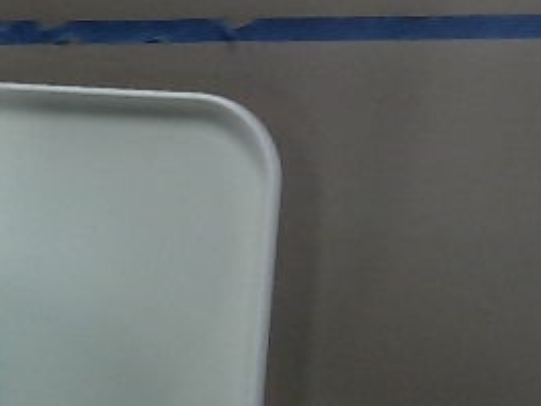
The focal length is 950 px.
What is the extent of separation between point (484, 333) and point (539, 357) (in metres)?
0.023

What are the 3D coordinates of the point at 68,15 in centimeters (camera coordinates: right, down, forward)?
(-8.5, -7.9, 39.5)

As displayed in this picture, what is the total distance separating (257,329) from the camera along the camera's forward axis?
0.388m

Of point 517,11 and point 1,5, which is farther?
point 1,5

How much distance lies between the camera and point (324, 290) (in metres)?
0.387

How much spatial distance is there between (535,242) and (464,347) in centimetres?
5.0

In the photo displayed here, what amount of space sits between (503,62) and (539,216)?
63mm

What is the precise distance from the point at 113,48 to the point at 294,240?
0.110 metres

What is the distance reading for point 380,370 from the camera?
38.6 centimetres

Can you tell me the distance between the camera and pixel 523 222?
1.236 ft

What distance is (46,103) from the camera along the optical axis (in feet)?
1.293

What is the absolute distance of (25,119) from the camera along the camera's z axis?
1.302 feet

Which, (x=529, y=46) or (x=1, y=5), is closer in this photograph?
(x=529, y=46)

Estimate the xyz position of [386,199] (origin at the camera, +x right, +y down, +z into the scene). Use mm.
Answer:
(47, -1, 382)

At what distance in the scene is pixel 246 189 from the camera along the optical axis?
388 mm

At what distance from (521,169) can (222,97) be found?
124mm

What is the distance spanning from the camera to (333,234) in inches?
15.17

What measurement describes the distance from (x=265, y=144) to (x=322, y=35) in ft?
0.166

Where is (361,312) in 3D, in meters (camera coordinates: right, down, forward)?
(0.037, 0.044, 0.385)

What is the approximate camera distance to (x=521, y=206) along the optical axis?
0.377 m
